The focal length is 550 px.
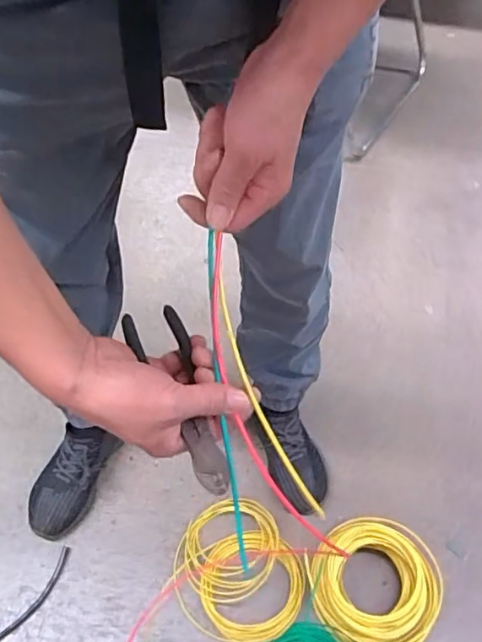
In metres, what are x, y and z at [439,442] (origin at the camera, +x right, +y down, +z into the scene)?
(0.394, 0.242, 1.051)

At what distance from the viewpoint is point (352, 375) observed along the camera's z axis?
3.799 feet

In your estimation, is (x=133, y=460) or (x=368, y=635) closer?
(x=368, y=635)

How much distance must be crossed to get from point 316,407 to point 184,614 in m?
0.457

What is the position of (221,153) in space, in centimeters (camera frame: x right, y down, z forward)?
(-1.4, -12.4, 42.8)

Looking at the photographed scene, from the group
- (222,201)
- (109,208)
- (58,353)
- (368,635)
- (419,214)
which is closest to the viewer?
(58,353)

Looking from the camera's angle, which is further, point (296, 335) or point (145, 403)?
point (296, 335)

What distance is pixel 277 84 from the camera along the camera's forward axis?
39.5 centimetres

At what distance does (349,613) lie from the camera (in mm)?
818

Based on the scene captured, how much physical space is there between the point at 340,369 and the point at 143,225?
628 mm

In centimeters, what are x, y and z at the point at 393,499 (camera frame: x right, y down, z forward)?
(28.2, 33.1, 96.8)

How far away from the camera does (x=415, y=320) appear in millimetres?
1246

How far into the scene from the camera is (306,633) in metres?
0.850

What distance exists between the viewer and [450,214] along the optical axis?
4.790 ft

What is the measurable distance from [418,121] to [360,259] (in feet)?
2.004

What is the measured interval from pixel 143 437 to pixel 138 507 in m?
0.652

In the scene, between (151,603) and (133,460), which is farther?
(133,460)

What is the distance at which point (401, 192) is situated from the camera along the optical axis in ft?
5.125

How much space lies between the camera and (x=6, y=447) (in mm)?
1042

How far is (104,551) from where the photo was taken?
3.062 feet

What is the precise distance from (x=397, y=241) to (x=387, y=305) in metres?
0.245

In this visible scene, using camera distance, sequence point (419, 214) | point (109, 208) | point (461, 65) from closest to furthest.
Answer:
point (109, 208) → point (419, 214) → point (461, 65)

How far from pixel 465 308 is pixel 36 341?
1.120m
